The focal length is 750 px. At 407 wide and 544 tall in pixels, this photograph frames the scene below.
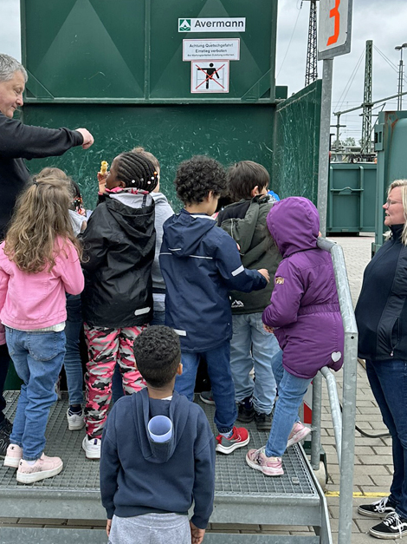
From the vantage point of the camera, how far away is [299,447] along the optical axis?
3828 millimetres

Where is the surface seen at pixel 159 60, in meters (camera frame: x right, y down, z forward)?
(-0.30, -1.47, 5.25)

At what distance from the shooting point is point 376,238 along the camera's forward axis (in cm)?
968

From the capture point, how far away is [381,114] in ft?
30.2

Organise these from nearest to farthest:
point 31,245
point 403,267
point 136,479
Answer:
point 136,479
point 31,245
point 403,267

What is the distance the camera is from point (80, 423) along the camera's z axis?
406 centimetres

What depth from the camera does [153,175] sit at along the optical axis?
3485 millimetres

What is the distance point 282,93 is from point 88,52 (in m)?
1.38

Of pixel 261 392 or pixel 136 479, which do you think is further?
pixel 261 392

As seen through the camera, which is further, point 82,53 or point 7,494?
point 82,53

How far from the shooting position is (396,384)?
3.77 m

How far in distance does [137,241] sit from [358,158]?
23489 millimetres

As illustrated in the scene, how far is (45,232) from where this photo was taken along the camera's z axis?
3110 millimetres

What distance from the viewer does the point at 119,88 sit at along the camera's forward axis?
5.28 meters

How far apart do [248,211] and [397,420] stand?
1.30 m

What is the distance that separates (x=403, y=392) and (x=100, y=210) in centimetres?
173

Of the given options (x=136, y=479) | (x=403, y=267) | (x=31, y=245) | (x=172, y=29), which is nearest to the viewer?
(x=136, y=479)

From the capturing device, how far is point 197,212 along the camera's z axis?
3.54m

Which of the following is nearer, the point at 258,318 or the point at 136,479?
the point at 136,479

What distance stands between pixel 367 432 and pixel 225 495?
2.65 m

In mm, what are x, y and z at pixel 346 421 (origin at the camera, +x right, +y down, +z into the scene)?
(556, 579, 2945)

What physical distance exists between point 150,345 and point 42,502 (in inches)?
46.9

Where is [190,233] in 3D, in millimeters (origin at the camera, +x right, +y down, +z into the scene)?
(-62, -173, 3436)
